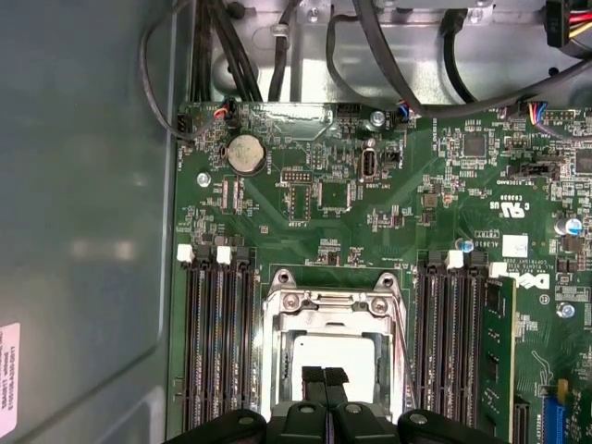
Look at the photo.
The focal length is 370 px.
Prompt: Need depth of the green motherboard located at (305, 213) from the camera.
Response: 200 mm.

Prompt: At what distance from the camera does the spot at (387, 133) appear?
Response: 198 mm.

Prompt: Find the distance between the spot at (174, 219) and the camera.
Response: Depth: 205 mm.

Prompt: distance camera the spot at (216, 358)
Response: 199 mm from the camera.

Prompt: I want to know how far the spot at (538, 377) is from the green motherboard located at (305, 213).
Response: approx 151 mm

Prompt: What's the depth of the spot at (538, 377) in this frame?
Response: I'd say 191 mm.

